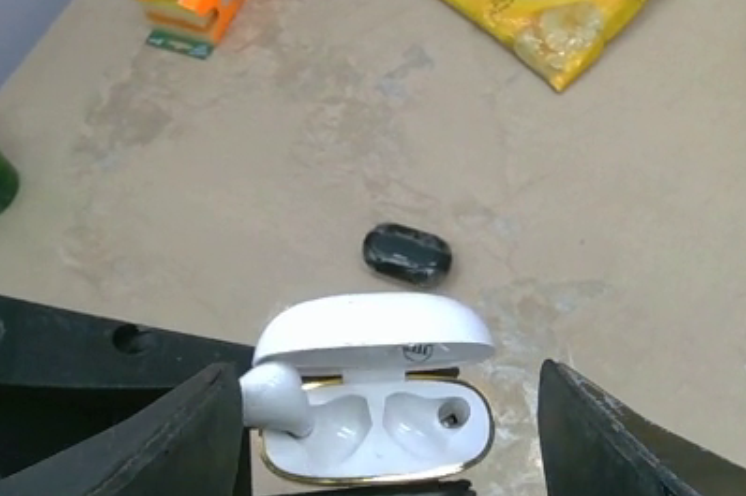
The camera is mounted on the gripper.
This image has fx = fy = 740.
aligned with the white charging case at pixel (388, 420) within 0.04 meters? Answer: yes
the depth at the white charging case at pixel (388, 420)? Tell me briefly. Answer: The z-distance from the camera to the white charging case at pixel (388, 420) is 0.167 meters.
